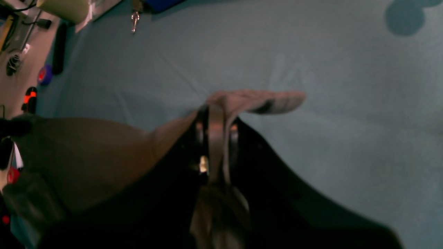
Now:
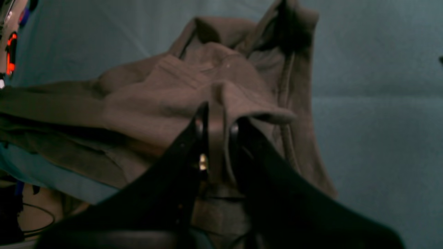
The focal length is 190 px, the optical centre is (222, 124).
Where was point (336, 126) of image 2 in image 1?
out of view
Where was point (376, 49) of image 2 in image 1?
out of view
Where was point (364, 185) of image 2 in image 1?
out of view
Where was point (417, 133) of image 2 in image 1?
out of view
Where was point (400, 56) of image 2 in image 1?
out of view
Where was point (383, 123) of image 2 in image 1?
out of view
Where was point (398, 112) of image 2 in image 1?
out of view
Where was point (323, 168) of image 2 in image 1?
out of view
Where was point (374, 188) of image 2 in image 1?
out of view
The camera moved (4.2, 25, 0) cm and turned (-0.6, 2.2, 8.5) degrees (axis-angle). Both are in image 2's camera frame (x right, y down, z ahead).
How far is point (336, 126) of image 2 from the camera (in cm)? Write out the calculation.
Same point in image 1: out of view, so can't triangulate
Depth by eye ≈ 15.6 cm
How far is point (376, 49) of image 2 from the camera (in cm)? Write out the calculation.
Same point in image 1: out of view, so can't triangulate
Depth by eye ≈ 15.2 cm
